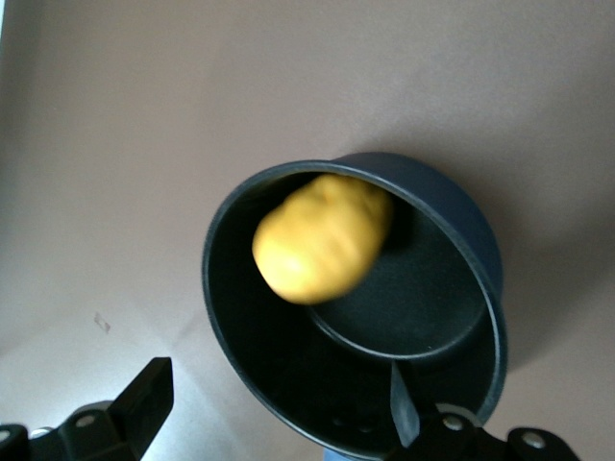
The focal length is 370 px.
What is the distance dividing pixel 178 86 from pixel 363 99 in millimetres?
165

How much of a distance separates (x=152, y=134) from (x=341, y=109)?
0.618ft

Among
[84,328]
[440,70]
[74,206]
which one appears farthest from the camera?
[84,328]

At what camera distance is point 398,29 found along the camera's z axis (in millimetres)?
212

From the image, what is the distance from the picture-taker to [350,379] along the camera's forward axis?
0.26 metres

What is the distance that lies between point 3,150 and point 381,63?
51.3 centimetres

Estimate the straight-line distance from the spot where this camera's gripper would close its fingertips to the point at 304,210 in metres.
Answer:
0.08

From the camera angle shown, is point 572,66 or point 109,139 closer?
point 572,66

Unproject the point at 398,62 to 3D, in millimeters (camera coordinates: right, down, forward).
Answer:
(52, -100, 218)

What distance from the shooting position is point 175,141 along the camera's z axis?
32.5cm

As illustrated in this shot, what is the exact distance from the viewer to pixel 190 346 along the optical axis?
394 millimetres

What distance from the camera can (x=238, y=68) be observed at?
0.897ft

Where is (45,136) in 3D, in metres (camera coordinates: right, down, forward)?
(-0.305, -0.110, 0.425)

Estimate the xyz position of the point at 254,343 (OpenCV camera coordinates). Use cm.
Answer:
(-3.7, 7.3, 24.5)

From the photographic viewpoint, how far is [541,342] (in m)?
0.22

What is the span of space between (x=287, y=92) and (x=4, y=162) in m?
0.45

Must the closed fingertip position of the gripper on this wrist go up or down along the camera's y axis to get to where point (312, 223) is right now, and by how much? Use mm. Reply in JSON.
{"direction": "up", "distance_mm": 64}

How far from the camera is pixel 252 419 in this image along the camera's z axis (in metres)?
0.38

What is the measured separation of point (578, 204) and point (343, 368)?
17.6 cm

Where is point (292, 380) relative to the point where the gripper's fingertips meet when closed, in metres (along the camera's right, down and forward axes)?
(-0.001, 0.040, 0.084)

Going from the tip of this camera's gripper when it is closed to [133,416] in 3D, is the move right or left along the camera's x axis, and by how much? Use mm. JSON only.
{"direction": "left", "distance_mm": 45}

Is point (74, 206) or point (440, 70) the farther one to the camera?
point (74, 206)

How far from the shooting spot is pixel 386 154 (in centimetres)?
23.0

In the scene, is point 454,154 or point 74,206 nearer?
point 454,154

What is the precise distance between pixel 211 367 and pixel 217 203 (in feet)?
0.59

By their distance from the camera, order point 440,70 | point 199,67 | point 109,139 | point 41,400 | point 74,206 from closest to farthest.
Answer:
point 440,70, point 199,67, point 109,139, point 74,206, point 41,400

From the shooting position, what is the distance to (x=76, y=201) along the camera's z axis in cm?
43.0
